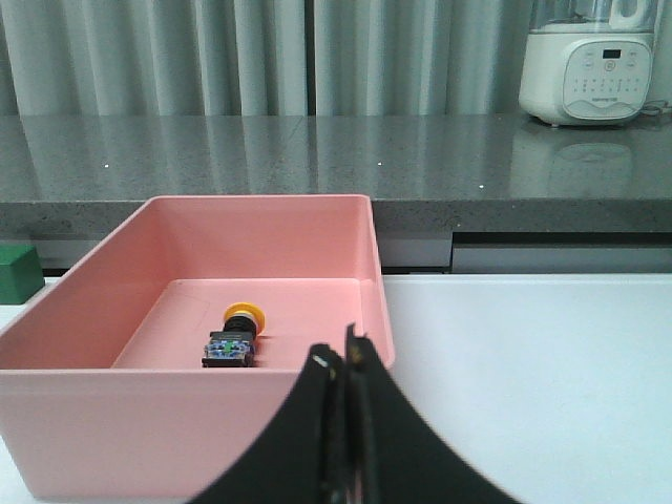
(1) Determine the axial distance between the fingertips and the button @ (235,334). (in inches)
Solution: About 11.0 inches, forward only.
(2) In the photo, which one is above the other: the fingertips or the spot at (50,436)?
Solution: The fingertips appear above the spot at (50,436) in the photo.
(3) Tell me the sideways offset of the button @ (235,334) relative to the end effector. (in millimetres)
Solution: 87 millimetres to the left to line up with the button @ (235,334).
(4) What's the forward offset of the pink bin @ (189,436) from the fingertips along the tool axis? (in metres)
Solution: 0.143 metres.
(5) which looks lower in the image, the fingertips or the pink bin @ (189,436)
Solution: In the image, the pink bin @ (189,436) appears lower than the fingertips.
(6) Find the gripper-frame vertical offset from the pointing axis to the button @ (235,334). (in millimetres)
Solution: The up/down offset of the button @ (235,334) from the tool axis, in the end effector's frame, is 156 millimetres down.
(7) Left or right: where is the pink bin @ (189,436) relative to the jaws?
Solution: Hmm, left.
